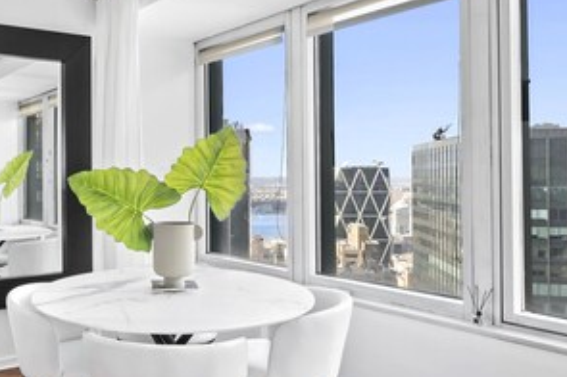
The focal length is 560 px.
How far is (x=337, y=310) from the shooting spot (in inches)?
87.4

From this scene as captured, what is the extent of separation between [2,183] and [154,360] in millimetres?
2355

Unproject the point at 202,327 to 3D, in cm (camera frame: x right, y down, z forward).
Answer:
(-27, 46, 181)

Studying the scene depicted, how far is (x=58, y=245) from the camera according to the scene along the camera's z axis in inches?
144

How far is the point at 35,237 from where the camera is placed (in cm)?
355

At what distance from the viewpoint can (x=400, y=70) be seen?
3.30m

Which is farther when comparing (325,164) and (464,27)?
(325,164)

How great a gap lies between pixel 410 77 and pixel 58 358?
2.33m

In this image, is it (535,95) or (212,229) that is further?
(212,229)

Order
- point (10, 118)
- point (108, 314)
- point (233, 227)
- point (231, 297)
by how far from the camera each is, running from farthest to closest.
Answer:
point (233, 227), point (10, 118), point (231, 297), point (108, 314)

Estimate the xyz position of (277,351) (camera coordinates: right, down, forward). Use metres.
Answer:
(-0.04, 0.61, 2.12)

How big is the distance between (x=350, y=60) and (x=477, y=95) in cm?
91

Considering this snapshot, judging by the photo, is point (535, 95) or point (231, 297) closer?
point (231, 297)

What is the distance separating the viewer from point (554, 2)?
2.74 m

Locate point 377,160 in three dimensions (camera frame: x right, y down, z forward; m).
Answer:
(0.51, -0.16, 3.43)

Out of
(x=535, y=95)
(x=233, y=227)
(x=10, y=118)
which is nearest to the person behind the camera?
(x=535, y=95)

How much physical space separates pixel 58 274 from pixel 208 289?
174 cm

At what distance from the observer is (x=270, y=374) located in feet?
7.01

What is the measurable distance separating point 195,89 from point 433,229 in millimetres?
2183

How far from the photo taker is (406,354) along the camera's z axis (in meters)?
3.03

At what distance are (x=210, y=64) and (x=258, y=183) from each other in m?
1.07

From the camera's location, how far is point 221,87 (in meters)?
4.36

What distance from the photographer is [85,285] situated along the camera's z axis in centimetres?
239
